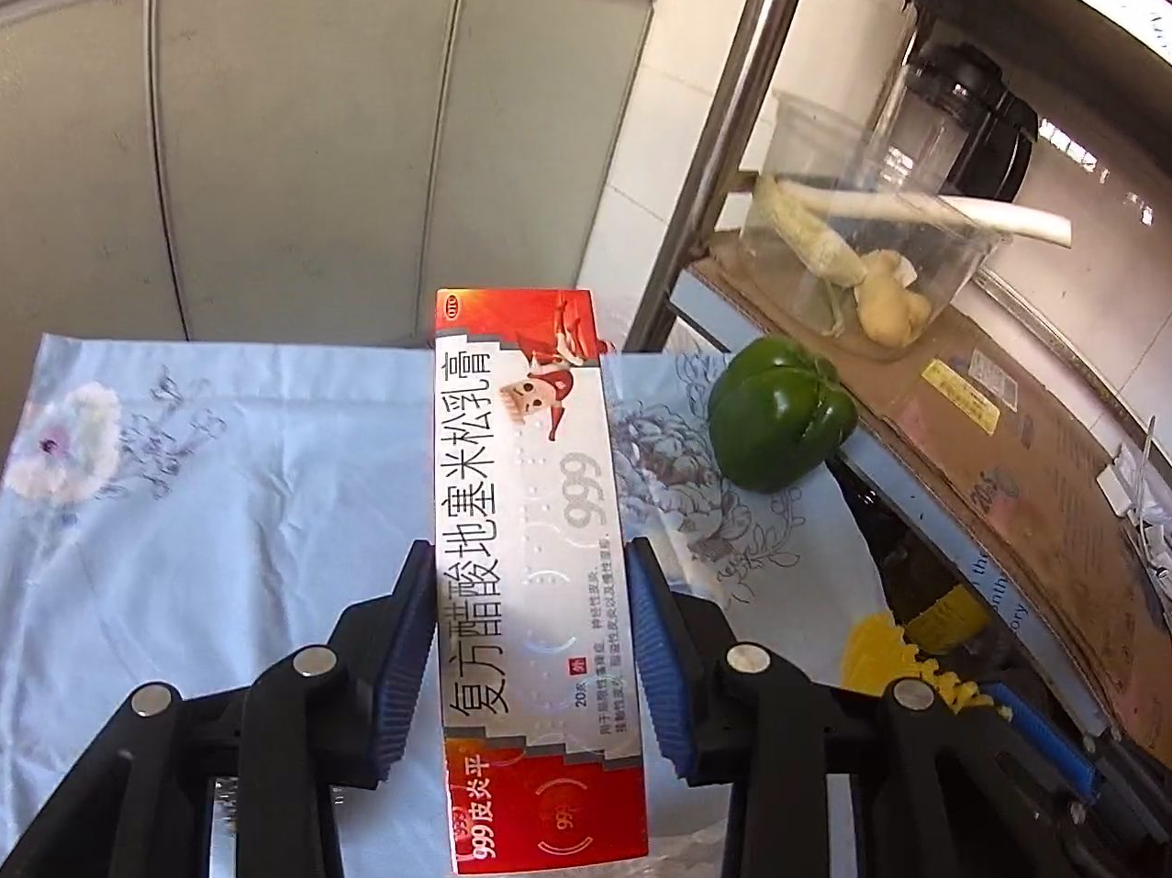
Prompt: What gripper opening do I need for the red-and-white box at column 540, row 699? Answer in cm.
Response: Around 3.7 cm, I'd say.

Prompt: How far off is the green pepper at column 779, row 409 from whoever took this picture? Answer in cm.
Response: Roughly 28.5 cm from the viewpoint.

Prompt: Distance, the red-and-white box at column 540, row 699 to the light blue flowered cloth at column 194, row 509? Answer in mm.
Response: Approximately 222 mm.

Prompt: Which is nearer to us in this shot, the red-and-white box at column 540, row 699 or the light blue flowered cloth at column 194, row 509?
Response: The red-and-white box is closer.

